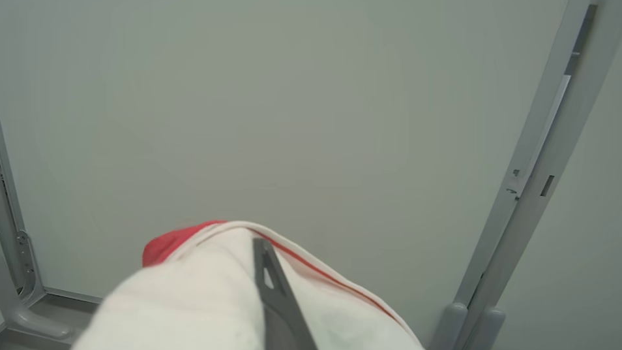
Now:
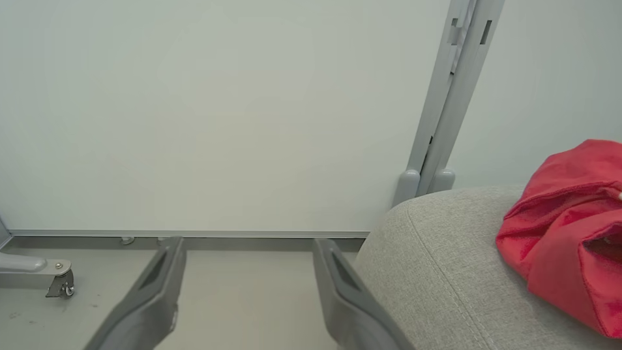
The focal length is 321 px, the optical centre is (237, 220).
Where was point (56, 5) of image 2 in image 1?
[140, 106]
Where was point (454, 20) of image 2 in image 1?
[516, 171]
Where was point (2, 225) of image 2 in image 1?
[40, 281]
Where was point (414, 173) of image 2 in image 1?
[461, 307]
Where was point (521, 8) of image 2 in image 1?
[585, 168]
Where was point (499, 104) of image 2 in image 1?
[557, 253]
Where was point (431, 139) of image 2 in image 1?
[482, 274]
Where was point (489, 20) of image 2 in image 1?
[552, 175]
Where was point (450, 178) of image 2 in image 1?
[500, 318]
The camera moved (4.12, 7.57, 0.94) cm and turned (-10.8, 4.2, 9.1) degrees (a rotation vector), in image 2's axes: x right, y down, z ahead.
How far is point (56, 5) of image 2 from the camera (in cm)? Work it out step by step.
Same point in image 1: (140, 106)
Lens distortion: too large to triangulate
Depth by eye ≈ 51.7 cm
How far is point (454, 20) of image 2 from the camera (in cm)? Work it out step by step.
Same point in image 1: (516, 171)
Lens distortion: too large to triangulate
Depth by eye ≈ 49.8 cm
